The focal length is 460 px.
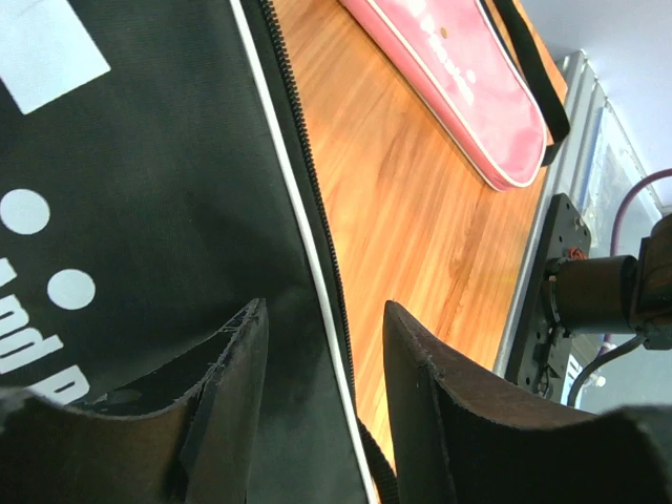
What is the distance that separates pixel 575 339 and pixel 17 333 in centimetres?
42.5

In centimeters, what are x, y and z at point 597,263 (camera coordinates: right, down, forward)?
(20.8, 0.9, 36.1)

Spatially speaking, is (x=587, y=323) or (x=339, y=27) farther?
(x=587, y=323)

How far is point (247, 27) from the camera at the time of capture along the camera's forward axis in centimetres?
12.9

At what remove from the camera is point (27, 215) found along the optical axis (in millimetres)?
123

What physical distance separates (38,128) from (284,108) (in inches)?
2.68

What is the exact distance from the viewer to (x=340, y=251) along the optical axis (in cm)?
25.7

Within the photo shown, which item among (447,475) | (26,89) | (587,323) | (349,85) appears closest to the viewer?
(447,475)

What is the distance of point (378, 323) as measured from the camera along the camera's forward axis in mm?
268

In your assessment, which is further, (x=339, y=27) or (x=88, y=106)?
(x=339, y=27)

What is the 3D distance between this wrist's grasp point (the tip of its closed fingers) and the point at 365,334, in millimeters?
116

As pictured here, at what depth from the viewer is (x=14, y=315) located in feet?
0.41

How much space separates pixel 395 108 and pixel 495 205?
126 millimetres

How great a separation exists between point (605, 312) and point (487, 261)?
9.7cm

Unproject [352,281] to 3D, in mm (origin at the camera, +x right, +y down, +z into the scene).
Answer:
(9, 17, 259)

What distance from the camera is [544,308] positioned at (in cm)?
37.3

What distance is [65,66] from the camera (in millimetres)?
122

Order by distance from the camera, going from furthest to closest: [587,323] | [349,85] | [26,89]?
1. [587,323]
2. [349,85]
3. [26,89]

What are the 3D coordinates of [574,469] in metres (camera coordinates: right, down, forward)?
(0.022, 0.020, 0.041)

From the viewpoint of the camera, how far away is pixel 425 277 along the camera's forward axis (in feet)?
0.99

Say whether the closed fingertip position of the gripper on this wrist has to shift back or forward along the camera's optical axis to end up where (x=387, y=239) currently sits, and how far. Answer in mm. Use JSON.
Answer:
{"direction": "forward", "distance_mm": 133}

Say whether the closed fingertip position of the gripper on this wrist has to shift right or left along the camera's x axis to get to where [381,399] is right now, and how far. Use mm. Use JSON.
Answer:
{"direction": "right", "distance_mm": 30}

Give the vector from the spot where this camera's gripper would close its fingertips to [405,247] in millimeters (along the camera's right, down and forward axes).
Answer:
(49, -22, 143)

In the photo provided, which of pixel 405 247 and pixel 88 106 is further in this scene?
pixel 405 247

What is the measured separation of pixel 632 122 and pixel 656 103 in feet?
0.11

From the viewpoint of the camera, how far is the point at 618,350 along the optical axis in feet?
1.22
